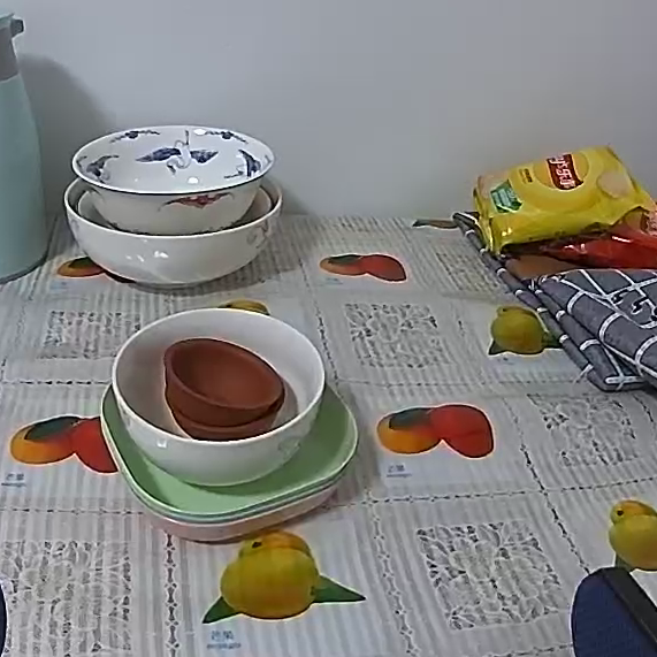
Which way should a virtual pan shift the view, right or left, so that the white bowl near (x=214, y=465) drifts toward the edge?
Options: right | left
right
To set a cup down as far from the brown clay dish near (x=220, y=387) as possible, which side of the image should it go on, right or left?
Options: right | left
right
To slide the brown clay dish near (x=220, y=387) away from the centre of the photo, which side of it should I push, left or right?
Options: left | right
right
